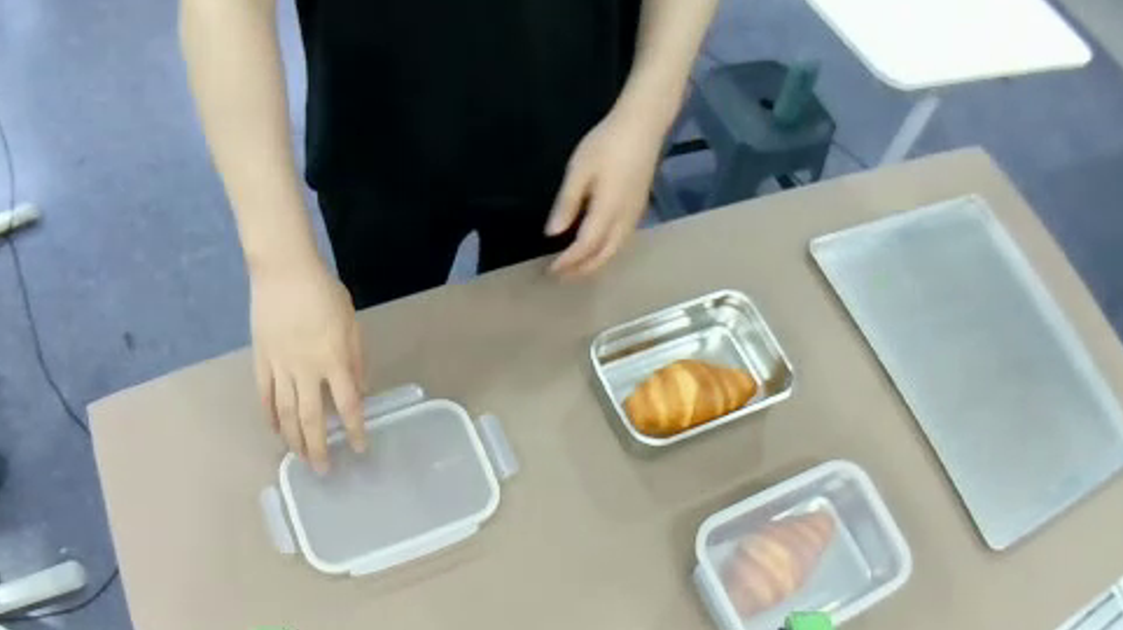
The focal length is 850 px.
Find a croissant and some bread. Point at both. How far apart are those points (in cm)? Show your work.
Croissant: at (685, 395), depth ~ 78.6 cm
Bread: at (778, 558), depth ~ 77.0 cm
Gap in the image plane ~ 17.8 cm
Depth gap = 78.6 - 77.0 = 1.6 cm
Total distance = sqrt(gap in the image plane**2 + depth gap**2) = sqrt(17.8**2 + 1.6**2) = 17.9 cm
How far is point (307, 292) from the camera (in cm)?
64.4
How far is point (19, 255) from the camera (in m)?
1.867
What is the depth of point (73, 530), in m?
1.597
